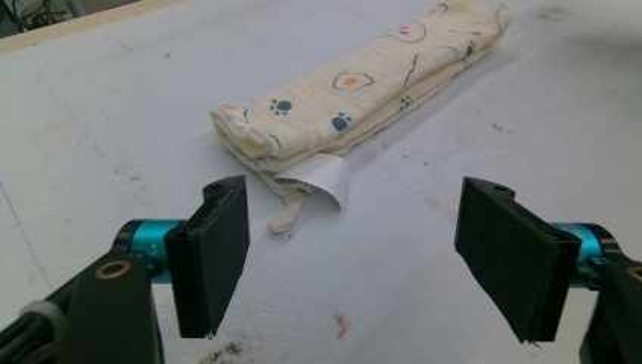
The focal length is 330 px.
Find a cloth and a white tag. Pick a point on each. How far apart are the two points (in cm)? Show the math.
Cloth: pixel (324, 112), depth ≈ 21.1 cm
White tag: pixel (321, 172), depth ≈ 19.4 cm
Gap in the image plane ≈ 3.8 cm
Depth gap = 21.1 - 19.4 = 1.7 cm
Total distance = sqrt(gap in the image plane^2 + depth gap^2) = sqrt(3.8^2 + 1.7^2) = 4.2 cm
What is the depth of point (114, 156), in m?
0.215
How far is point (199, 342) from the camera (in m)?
0.147
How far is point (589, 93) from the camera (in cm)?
28.5
